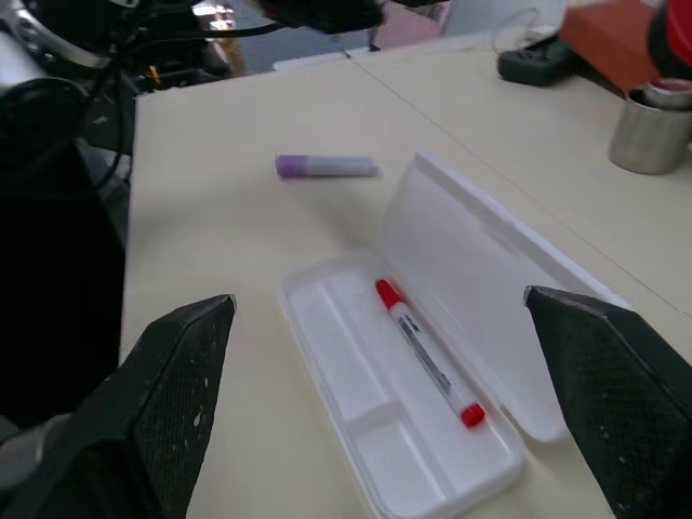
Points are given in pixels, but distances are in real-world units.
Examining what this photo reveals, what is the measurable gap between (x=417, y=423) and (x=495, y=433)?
0.144ft

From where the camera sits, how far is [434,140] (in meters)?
0.521

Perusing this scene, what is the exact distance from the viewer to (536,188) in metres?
0.433

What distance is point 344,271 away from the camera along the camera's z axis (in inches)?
13.62

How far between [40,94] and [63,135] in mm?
35

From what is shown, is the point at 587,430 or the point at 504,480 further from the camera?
the point at 504,480

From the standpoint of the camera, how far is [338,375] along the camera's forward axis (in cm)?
27.5

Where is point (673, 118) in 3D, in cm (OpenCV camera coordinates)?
(32.3, -13.7, 40.9)

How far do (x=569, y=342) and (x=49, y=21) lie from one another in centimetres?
36.0

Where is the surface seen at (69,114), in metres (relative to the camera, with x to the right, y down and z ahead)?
(-0.203, -0.110, 0.317)

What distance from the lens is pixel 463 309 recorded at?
27.2cm

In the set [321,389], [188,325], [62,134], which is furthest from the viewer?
[62,134]

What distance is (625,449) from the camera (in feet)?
0.219

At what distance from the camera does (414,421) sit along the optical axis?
25.0 centimetres

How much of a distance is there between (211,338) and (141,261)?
0.328 m

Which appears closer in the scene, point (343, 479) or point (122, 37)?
point (343, 479)

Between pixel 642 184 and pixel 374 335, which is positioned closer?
pixel 374 335

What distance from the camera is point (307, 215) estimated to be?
16.19 inches

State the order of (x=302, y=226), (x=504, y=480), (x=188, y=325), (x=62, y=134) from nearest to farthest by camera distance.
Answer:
(x=188, y=325), (x=504, y=480), (x=62, y=134), (x=302, y=226)

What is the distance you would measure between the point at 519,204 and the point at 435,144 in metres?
0.145

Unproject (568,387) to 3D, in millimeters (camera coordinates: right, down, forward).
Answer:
(45, 25, 83)

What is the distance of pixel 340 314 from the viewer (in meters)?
0.313

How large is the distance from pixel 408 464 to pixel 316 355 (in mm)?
91
